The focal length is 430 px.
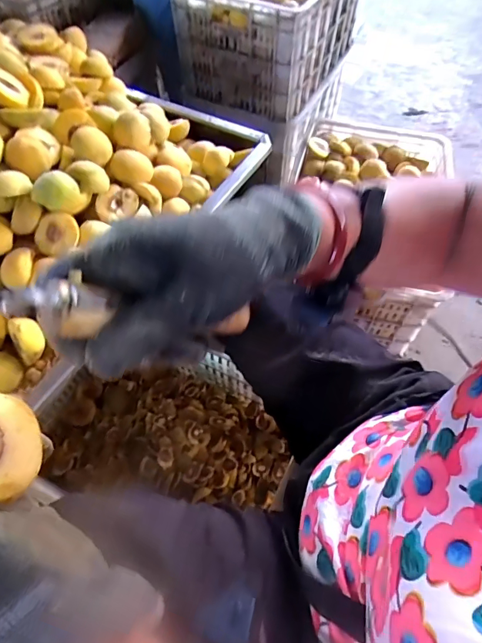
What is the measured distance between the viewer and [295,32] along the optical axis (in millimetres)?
926

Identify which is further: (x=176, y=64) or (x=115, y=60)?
(x=176, y=64)

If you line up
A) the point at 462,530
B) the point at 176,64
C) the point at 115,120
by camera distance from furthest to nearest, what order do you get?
the point at 176,64, the point at 115,120, the point at 462,530

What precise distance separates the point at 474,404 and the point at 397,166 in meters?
1.006

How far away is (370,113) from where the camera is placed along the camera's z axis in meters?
1.893

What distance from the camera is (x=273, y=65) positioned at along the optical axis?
100.8cm

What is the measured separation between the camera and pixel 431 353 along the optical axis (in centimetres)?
108.5

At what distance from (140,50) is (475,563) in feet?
4.458

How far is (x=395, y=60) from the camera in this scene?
7.390 feet

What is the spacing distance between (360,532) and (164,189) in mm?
557

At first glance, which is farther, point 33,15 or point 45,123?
point 33,15

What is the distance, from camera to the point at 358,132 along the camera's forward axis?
118.9 centimetres

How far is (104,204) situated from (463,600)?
0.592m

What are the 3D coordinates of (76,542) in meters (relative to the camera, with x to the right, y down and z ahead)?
(-0.082, 0.110, 0.222)

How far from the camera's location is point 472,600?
22.7cm

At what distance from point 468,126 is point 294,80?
1.140 m

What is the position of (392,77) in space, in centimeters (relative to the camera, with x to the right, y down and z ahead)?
(79.8, -128.7, 215.2)

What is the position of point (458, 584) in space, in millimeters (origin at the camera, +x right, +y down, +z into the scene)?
(119, 143, 240)

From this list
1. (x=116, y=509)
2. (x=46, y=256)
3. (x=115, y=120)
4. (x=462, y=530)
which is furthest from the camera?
(x=115, y=120)

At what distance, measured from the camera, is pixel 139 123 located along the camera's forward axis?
2.159 ft

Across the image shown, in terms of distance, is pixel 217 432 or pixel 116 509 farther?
pixel 217 432

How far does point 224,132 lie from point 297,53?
37.4cm

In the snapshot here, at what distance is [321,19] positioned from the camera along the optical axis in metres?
1.015
